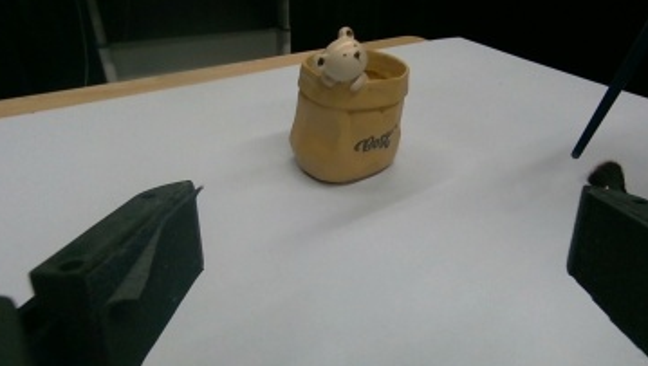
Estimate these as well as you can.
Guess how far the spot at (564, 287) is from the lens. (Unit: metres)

Roughly 0.216 metres.

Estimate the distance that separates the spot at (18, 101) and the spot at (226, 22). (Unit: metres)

Roughly 1.447 metres.

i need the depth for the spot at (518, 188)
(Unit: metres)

Roughly 0.295 metres.

